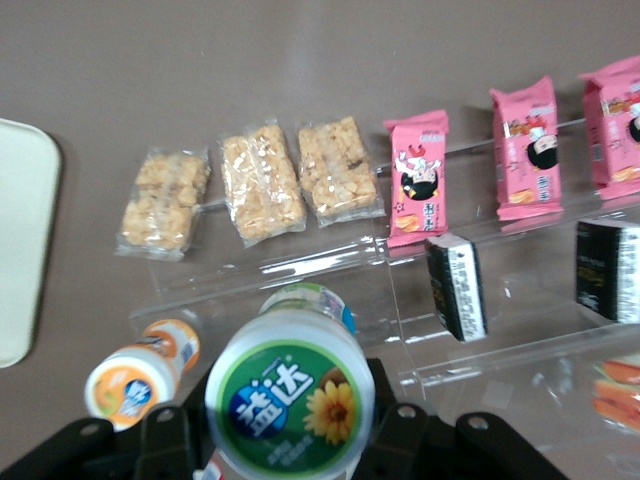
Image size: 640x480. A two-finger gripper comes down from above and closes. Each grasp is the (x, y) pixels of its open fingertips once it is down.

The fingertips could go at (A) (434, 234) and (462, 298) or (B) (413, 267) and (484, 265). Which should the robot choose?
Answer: B

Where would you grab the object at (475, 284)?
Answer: [[407, 294], [494, 264]]

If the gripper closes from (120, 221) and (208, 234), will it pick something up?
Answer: Yes

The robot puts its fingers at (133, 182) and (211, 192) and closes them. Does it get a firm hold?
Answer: Yes

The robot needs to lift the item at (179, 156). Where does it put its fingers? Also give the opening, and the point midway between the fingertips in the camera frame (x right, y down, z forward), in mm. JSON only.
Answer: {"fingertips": [[126, 195], [212, 212]], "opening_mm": 88, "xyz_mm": [-156, -37, 386]}

